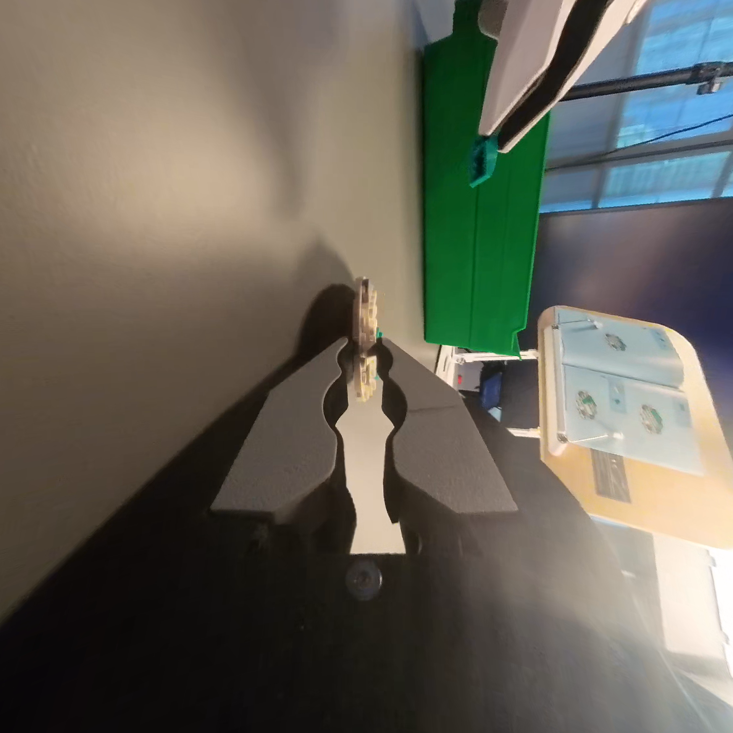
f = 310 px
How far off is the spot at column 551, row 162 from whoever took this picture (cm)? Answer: From the lens, the spot at column 551, row 162 is about 221 centimetres away.
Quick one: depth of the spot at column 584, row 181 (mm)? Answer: In camera coordinates, the spot at column 584, row 181 has a depth of 2219 millimetres.
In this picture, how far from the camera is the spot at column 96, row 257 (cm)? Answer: The spot at column 96, row 257 has a depth from the camera of 6 centimetres.
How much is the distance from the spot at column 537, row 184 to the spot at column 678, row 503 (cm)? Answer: The distance from the spot at column 537, row 184 to the spot at column 678, row 503 is 41 centimetres.
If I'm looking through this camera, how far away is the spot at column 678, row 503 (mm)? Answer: Along the camera's viewing axis, the spot at column 678, row 503 is 373 millimetres out.
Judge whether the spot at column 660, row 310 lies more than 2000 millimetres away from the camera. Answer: Nope.
